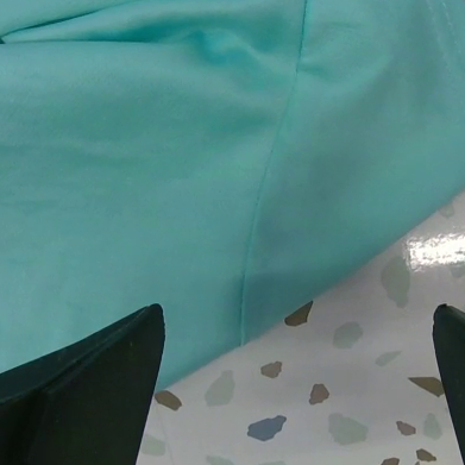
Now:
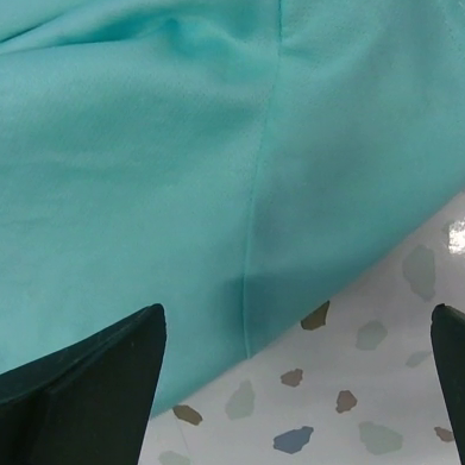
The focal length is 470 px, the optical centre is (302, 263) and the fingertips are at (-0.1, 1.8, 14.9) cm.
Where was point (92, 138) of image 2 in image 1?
[113, 128]
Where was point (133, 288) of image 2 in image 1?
[135, 274]
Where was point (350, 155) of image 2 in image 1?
[351, 166]
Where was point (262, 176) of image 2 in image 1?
[270, 178]
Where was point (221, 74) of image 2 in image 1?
[241, 82]
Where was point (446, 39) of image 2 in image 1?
[442, 72]
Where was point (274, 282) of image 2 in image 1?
[272, 277]
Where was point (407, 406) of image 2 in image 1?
[373, 401]
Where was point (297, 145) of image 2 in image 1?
[305, 153]
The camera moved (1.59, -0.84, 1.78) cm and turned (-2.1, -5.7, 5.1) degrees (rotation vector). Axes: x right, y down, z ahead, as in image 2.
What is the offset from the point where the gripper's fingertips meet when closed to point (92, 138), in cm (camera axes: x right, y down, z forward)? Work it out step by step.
In image 1: (113, 128)
Lens distortion: small
With the camera's turn undone = (113, 128) rotated by (2.1, 5.7, -5.1) degrees = (152, 129)
Disparity in x = 152 − 92 = 60 px
Pixels from centre = 152 − 302 = -150 px
Depth = (focal length × move right − pixels from centre × move ahead) ÷ disparity = (470 × 1.59 − (-150) × 1.78) ÷ 60 = (747.3 − (-267)) ÷ 60 = 1014.3 ÷ 60 = 16.9 cm
Right of the camera = (x − centre x) × depth ÷ focal length = (92 − 302) × 16.9 ÷ 470 = -7.6 cm
Down from the camera = (y − centre y) × depth ÷ focal length = (138 − 263) × 16.9 ÷ 470 = -4.5 cm
From the fingertips = (right, down, depth) − fingertips = (-7.6, -4.5, 16.9) − (-0.1, 1.8, 14.9) = (-7.5, -6.3, 2.0) cm
Between the fingers? no
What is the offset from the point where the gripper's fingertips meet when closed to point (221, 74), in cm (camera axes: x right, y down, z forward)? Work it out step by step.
In image 1: (241, 82)
Lens distortion: small
With the camera's turn undone = (241, 82) rotated by (2.1, 5.7, -5.1) degrees = (271, 68)
Disparity in x = 271 − 221 = 50 px
Pixels from centre = 271 − 302 = -31 px
Depth = (focal length × move right − pixels from centre × move ahead) ÷ disparity = (470 × 1.59 − (-31) × 1.78) ÷ 50 = (747.3 − (-55.18)) ÷ 50 = 802.48 ÷ 50 = 16.0 cm
Right of the camera = (x − centre x) × depth ÷ focal length = (221 − 302) × 16.0 ÷ 470 = -2.8 cm
Down from the camera = (y − centre y) × depth ÷ focal length = (74 − 263) × 16.0 ÷ 470 = -6.4 cm
From the fingertips = (right, down, depth) − fingertips = (-2.8, -6.4, 16.0) − (-0.1, 1.8, 14.9) = (-2.7, -8.2, 1.1) cm
Between the fingers? no
